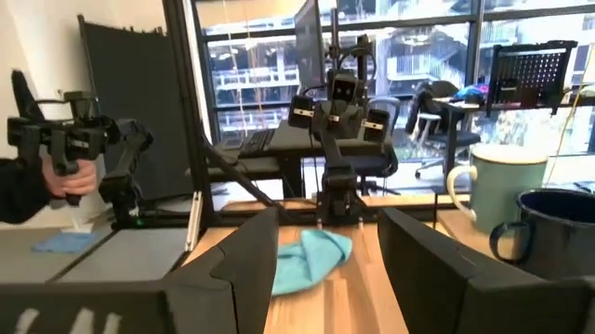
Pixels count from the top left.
tool tip to the black mug - 0.328 metres
fingertips to the handle at (459, 170) along approach axis - 0.322 metres
the handle at (459, 170) side relative to gripper (left/right) - right
